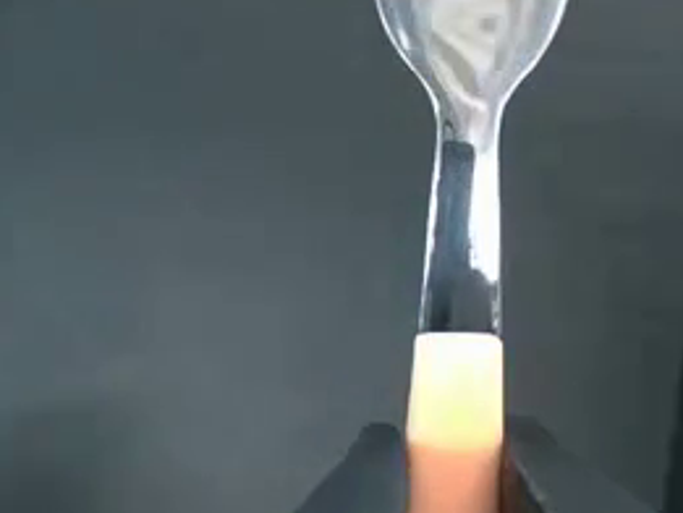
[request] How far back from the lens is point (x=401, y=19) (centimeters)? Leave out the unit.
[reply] 10.1
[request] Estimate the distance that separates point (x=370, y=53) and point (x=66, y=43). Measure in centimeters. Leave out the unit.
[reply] 12.3
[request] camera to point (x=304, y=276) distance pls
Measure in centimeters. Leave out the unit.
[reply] 27.4
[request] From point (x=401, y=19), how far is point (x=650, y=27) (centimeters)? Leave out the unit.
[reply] 16.5
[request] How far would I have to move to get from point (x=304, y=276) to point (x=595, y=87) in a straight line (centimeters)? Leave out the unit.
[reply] 10.5
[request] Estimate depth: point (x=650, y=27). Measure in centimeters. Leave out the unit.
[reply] 24.1
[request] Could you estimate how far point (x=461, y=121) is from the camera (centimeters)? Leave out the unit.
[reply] 9.9
